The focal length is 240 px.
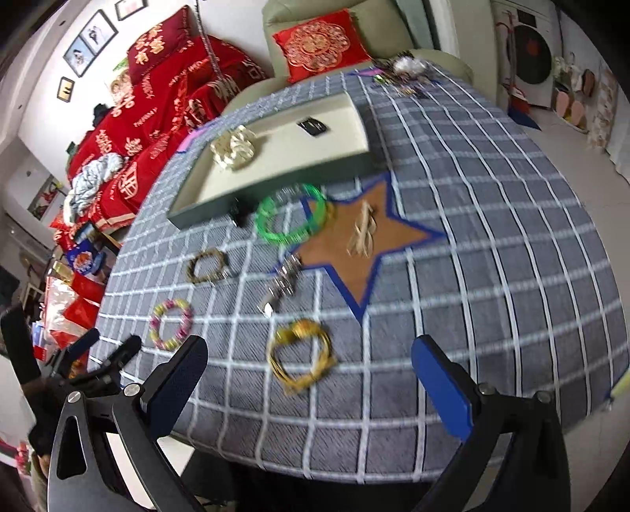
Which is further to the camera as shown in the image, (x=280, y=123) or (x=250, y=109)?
(x=250, y=109)

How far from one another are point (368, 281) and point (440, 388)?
0.12 m

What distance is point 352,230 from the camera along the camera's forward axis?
8.71 inches

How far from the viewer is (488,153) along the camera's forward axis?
8.24 inches

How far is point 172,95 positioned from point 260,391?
6.364ft

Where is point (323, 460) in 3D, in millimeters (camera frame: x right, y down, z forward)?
(11, 137, 133)

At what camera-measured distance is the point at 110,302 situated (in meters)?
0.33

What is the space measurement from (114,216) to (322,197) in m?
1.93

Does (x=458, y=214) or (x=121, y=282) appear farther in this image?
(x=121, y=282)

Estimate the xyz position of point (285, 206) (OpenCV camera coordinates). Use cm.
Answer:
(-2.7, -7.2, 27.1)

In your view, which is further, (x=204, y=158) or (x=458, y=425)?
(x=204, y=158)

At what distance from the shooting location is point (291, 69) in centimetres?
87.5

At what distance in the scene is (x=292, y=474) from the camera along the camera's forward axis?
134 mm

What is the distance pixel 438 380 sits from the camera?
0.08 m

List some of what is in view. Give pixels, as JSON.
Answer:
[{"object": "yellow cord bracelet", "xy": [301, 357]}]

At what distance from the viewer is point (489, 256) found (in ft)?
0.52

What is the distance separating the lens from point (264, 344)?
0.20m

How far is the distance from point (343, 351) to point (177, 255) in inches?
10.27
